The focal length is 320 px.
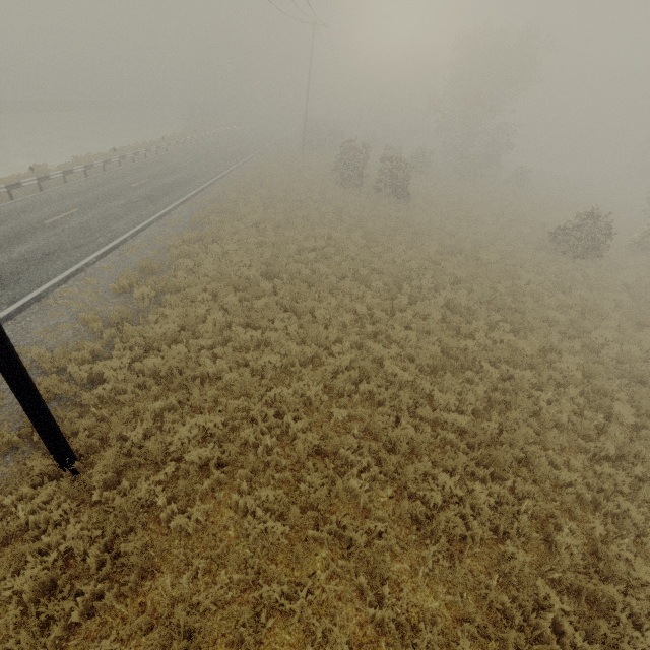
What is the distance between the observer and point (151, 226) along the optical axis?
645 inches

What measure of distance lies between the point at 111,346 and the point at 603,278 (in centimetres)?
2219

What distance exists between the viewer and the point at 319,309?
10961 millimetres

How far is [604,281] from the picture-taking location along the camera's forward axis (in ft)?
54.6

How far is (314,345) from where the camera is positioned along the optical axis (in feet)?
32.2

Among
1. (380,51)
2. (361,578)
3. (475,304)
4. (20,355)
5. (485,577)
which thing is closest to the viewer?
(361,578)

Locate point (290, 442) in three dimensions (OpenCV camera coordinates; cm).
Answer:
(-78, 270, 748)

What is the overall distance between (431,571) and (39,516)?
22.1 ft

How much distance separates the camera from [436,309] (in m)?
12.6

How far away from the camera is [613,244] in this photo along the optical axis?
21625 millimetres

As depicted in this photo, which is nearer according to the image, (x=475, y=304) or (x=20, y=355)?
(x=20, y=355)

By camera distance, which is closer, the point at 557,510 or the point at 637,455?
the point at 557,510

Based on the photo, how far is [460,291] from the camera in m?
13.6

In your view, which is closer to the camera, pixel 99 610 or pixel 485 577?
pixel 99 610

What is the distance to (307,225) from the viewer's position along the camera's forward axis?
18750 mm

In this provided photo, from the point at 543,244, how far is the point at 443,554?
21293 millimetres

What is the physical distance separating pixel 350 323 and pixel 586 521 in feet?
25.1

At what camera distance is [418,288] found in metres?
14.3

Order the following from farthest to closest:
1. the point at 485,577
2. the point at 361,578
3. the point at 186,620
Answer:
the point at 485,577, the point at 361,578, the point at 186,620
